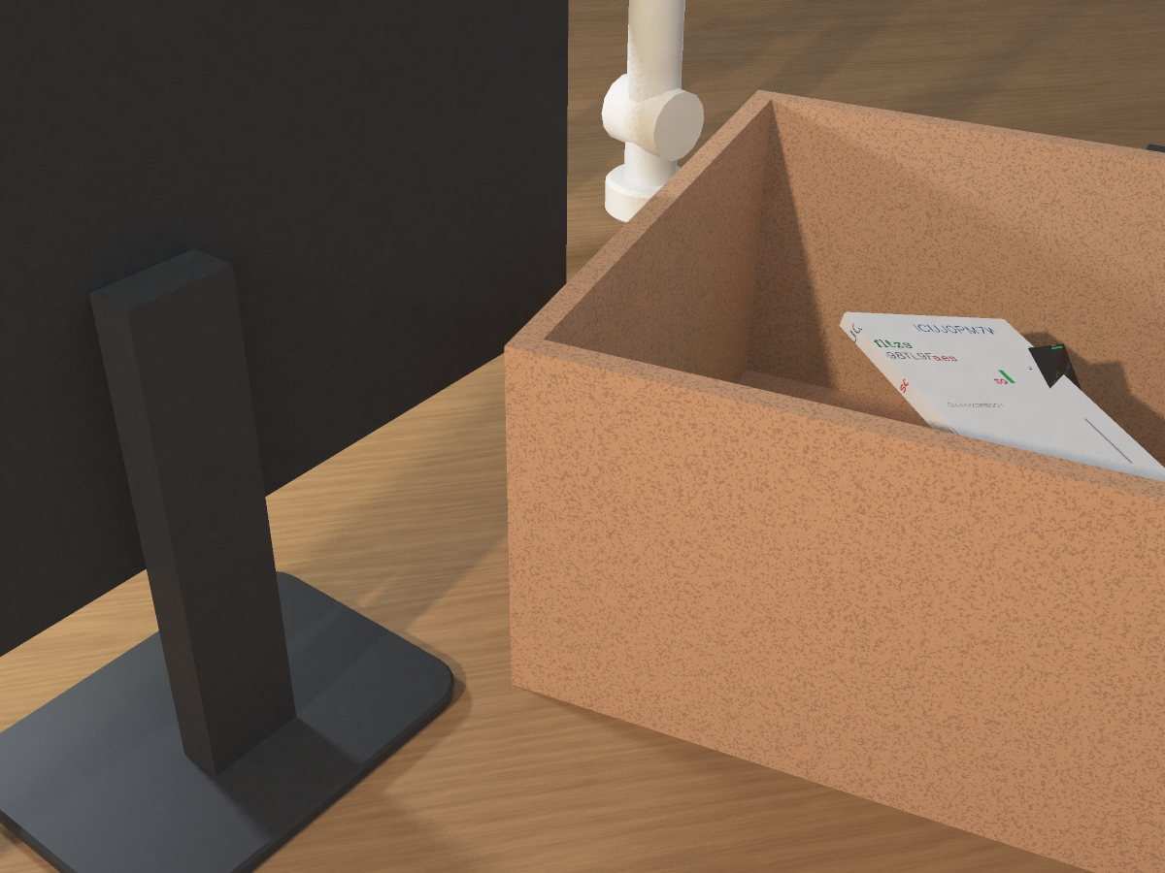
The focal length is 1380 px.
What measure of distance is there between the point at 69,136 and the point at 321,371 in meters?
0.20

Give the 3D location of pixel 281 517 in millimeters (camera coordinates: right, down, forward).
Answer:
(-199, 53, 908)

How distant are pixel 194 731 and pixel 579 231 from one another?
0.70 meters

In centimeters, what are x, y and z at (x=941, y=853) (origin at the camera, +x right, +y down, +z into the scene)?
(17.8, 20.7, 68.4)

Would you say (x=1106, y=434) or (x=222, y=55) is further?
(x=1106, y=434)

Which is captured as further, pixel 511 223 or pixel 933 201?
pixel 933 201

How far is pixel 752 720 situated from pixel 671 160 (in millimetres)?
678

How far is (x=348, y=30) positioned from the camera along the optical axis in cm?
63.7

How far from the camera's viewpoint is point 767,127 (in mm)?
958

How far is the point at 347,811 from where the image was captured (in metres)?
0.70

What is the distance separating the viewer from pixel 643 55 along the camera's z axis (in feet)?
4.00

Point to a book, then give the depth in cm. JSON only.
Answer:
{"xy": [992, 389], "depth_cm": 78.2}

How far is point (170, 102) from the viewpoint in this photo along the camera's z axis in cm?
57.2

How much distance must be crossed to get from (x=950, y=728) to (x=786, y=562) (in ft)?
0.38

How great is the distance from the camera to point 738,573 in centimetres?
67.1

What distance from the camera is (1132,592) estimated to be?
588 millimetres

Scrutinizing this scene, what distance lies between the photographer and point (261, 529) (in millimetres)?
669

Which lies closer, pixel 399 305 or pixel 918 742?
pixel 918 742
